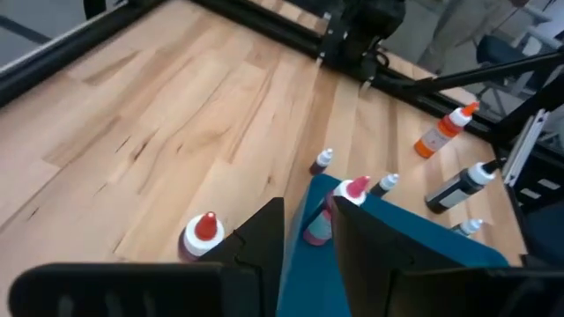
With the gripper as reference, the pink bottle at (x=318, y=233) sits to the right.
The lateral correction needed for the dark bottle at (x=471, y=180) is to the right.
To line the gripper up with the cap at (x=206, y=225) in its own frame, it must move 5.3 centimetres down.
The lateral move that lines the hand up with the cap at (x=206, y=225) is 6.3 centimetres left.
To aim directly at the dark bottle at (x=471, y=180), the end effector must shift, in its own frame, down.
